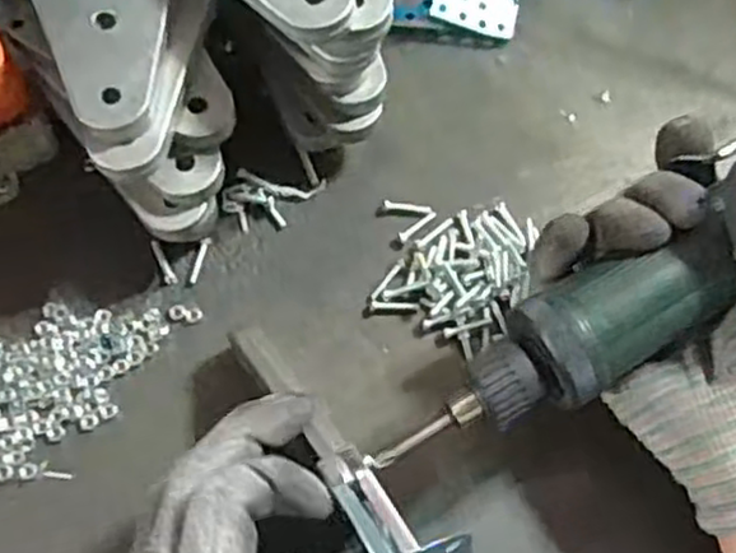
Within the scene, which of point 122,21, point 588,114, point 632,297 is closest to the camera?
point 632,297

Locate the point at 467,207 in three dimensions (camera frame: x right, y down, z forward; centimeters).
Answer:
(4.8, -3.3, 42.6)

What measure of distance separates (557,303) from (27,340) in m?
0.233

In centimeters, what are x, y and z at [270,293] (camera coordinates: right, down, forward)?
(-4.4, 0.8, 41.1)

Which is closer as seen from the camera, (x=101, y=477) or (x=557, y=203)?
(x=101, y=477)

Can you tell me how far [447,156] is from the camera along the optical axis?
443mm

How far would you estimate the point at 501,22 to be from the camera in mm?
467

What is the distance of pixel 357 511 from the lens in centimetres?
29.5

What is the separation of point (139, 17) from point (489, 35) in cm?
18.8

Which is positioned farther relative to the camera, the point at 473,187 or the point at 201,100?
the point at 473,187

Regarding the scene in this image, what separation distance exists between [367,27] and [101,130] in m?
0.109

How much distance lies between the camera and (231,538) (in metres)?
0.269

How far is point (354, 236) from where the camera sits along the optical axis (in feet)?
1.381

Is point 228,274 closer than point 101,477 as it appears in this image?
No

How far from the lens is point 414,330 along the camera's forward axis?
401mm

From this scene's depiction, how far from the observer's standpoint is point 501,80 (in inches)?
18.26

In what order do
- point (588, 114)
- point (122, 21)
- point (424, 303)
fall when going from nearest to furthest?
1. point (122, 21)
2. point (424, 303)
3. point (588, 114)

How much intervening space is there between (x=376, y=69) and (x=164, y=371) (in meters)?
0.164

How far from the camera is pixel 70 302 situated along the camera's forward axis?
1.339 ft

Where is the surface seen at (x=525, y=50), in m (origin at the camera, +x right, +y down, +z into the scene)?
(0.082, -0.118, 0.469)

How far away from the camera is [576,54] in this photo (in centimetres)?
47.0

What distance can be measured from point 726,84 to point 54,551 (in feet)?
1.288

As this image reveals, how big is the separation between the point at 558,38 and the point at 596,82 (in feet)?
0.103
